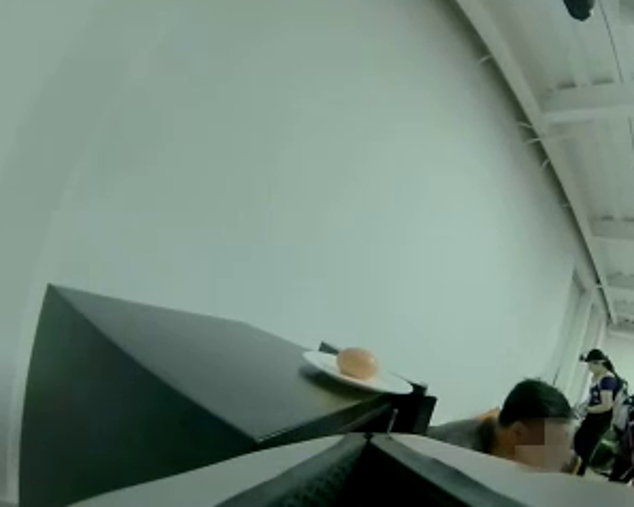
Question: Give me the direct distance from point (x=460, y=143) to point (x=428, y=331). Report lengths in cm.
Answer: Straight line: 96 cm.

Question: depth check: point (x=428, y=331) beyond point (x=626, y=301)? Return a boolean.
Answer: false

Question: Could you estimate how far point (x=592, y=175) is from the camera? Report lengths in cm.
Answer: 212 cm or so.

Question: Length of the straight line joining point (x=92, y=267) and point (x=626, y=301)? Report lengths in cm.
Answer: The distance is about 571 cm.

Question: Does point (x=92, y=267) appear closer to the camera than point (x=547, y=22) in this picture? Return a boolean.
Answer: true

